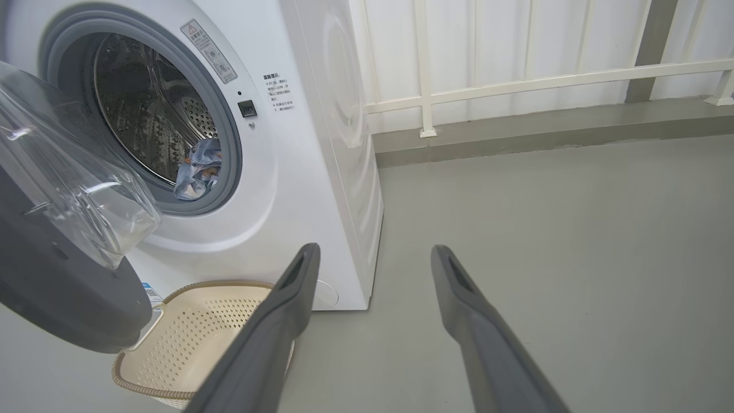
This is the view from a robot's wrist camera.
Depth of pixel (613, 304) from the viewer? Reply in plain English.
I'd estimate 49 centimetres.
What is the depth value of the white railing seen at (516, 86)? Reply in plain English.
Around 104 centimetres.
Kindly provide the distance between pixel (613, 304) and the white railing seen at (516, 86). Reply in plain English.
I'd say 84 centimetres.
